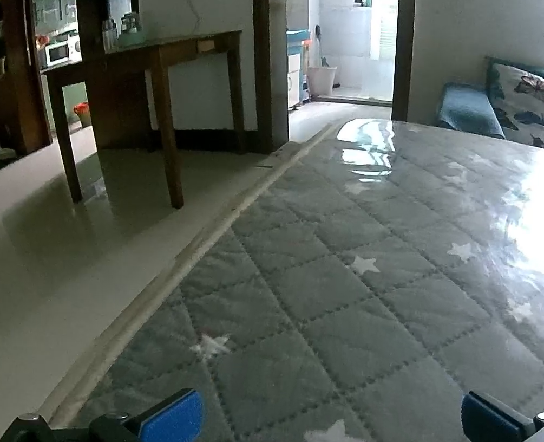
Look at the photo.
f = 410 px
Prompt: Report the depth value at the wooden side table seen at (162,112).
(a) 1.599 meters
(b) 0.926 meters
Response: a

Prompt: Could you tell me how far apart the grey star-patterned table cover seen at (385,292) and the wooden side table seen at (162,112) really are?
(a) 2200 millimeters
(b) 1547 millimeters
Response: b

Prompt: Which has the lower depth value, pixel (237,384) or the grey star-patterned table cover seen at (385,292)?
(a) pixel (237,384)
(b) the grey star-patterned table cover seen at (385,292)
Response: a

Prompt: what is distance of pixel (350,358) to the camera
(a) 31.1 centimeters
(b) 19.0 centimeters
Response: b

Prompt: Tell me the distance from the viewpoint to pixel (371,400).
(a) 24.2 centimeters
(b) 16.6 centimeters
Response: b

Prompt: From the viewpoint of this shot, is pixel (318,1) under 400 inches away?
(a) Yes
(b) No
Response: a

